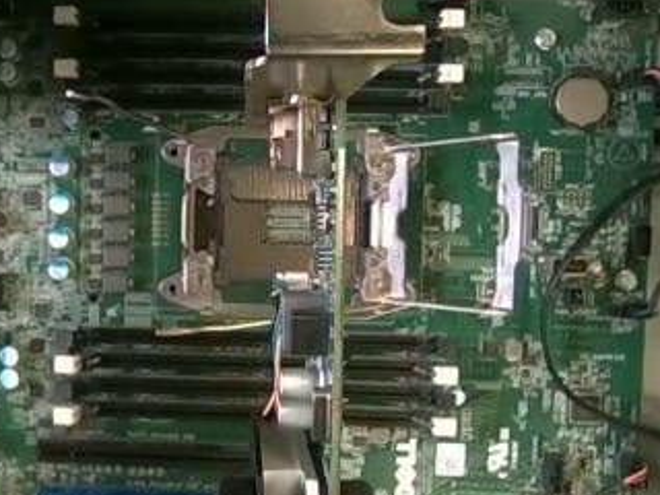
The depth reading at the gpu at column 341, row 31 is 12.8 cm.
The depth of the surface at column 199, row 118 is 32.4 cm.
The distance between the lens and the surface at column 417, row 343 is 32.5 cm.
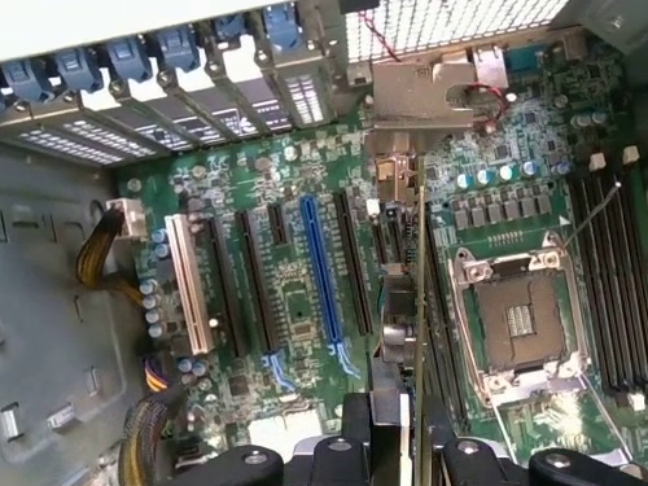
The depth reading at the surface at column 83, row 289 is 28.2 cm.
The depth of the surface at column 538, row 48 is 30.3 cm.
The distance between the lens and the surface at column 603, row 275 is 30.4 cm.
